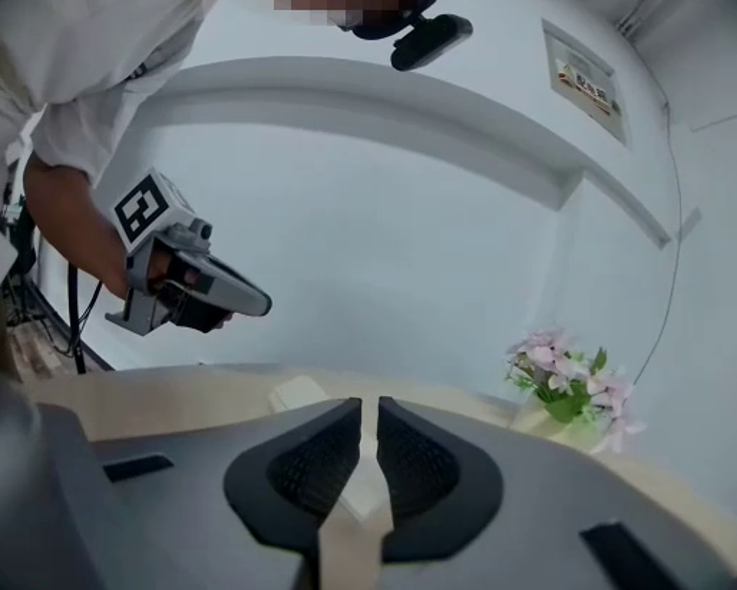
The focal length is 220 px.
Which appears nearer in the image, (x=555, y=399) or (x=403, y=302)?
(x=555, y=399)

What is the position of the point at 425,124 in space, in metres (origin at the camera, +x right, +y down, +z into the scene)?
(0.179, -0.547, 0.573)

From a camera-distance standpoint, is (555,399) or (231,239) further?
(231,239)

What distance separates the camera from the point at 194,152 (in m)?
0.58

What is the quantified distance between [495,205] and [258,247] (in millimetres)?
758

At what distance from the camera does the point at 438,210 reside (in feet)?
1.99

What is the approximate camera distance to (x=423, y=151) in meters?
0.58

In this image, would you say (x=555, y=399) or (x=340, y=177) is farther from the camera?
(x=340, y=177)

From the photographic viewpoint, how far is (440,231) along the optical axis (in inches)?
24.15

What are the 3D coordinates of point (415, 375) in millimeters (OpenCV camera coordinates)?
(150, 260, 666)

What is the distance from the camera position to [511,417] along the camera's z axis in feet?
1.06

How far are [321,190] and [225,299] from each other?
513mm

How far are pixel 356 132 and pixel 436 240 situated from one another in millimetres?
420

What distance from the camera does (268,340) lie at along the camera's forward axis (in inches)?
25.81

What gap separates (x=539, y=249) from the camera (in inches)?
24.17

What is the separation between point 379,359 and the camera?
0.66m

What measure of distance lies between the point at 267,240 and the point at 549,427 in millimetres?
763

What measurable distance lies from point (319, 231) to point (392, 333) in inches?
14.82

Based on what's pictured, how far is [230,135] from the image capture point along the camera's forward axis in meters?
0.57

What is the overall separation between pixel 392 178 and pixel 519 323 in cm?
63.2

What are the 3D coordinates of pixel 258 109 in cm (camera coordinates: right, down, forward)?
(-38.1, -63.7, 56.3)
